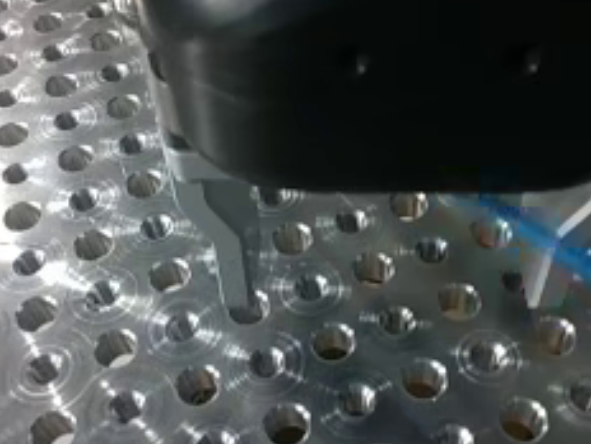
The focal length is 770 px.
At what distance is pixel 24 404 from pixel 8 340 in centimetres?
1.6

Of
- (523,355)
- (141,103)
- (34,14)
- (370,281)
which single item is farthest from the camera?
(34,14)

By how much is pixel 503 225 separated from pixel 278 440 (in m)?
0.069

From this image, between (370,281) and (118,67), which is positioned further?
(118,67)

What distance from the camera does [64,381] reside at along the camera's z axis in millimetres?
158

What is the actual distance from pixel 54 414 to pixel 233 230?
2.03 inches

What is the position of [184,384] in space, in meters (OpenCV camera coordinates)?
(-0.022, 0.033, 0.157)

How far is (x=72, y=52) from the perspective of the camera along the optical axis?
8.74 inches

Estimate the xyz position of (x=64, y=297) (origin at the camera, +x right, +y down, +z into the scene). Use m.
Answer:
(-0.050, 0.016, 0.171)

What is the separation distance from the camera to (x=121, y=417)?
15.2 cm

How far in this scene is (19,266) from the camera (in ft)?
0.581

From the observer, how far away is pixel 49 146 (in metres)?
0.200

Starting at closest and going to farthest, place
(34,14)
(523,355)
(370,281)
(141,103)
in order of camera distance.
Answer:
1. (523,355)
2. (370,281)
3. (141,103)
4. (34,14)

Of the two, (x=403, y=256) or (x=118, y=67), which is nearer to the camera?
(x=403, y=256)

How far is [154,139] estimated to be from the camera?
0.651 feet

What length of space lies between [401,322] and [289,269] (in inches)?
1.08

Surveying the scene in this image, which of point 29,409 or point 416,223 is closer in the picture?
point 29,409

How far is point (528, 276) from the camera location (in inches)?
6.25

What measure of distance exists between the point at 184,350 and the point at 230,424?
0.064ft

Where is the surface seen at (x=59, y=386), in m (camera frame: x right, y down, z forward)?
(-0.047, 0.033, 0.157)

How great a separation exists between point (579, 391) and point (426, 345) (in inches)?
1.22

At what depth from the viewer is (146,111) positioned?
20.5 cm

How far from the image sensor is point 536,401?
0.481 ft
